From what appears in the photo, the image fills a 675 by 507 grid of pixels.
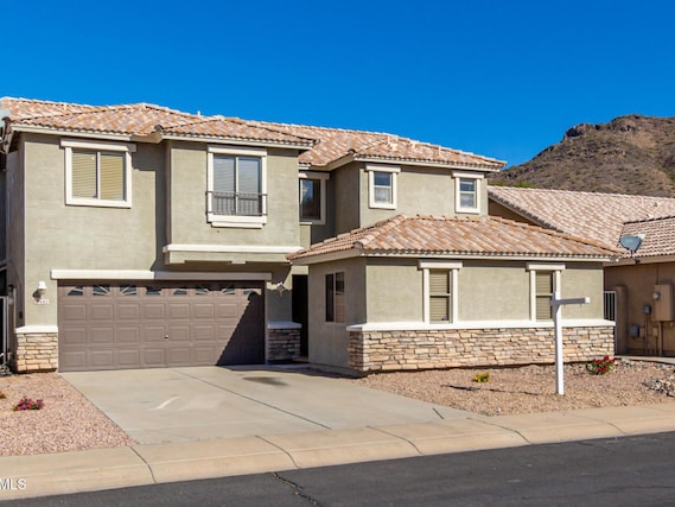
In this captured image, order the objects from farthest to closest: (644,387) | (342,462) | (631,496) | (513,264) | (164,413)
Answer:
(513,264) > (644,387) > (164,413) > (342,462) > (631,496)

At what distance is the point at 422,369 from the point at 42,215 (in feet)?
33.0

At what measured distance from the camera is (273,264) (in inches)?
913

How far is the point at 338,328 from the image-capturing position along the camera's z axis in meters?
20.5

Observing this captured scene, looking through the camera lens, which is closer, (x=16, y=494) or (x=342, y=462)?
(x=16, y=494)

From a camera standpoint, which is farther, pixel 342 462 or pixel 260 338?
pixel 260 338

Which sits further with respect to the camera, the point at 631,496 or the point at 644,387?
the point at 644,387

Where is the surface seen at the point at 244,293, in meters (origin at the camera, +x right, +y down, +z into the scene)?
(-2.58, 1.13, 23.50)

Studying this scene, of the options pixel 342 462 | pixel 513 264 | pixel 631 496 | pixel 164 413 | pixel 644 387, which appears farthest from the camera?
pixel 513 264

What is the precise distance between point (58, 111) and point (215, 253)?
6686mm

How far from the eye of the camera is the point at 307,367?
22.5m

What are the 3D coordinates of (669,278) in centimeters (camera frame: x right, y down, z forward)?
(939, 70, 2403)

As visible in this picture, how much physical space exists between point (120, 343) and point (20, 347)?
8.28 feet

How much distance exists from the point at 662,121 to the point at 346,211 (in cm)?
5612

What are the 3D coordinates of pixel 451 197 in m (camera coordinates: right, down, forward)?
(3.45, -1.69, 25.63)

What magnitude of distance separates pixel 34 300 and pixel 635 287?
16.9 m

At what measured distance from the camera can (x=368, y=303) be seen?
763 inches

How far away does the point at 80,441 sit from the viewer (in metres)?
11.4

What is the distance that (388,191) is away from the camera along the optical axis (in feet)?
80.9

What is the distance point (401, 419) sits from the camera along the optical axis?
13577mm

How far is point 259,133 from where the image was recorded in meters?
22.5

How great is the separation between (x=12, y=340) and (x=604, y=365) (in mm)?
14972

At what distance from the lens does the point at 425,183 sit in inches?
989
